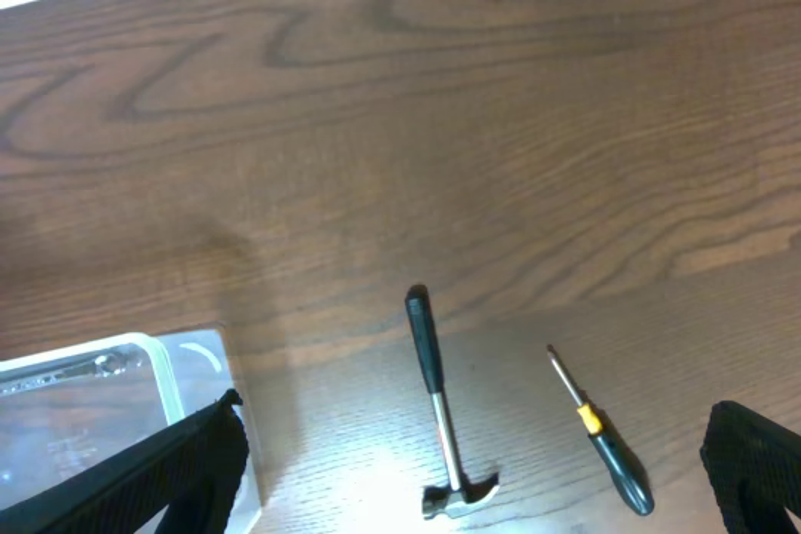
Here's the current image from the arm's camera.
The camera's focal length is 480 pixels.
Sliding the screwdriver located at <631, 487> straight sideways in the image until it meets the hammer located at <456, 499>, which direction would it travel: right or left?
Left.
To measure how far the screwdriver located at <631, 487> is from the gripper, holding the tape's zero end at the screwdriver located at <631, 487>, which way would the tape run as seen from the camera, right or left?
Left.
